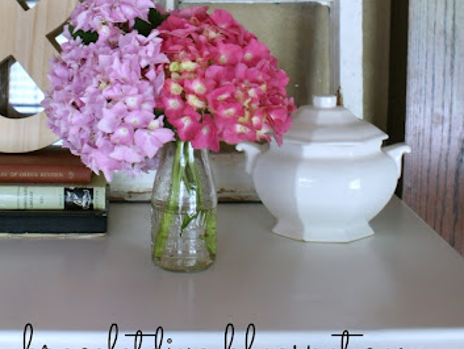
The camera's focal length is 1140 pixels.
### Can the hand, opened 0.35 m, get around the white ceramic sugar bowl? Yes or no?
yes

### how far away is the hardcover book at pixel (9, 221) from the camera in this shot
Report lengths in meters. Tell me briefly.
Depth: 1.36 m.

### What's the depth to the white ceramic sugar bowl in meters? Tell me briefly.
1.33 m or so.

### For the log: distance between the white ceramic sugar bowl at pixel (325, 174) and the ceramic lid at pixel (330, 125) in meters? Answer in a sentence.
I get 0.07 m.

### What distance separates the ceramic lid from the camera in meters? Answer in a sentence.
The camera is 1.38 m from the ceramic lid.

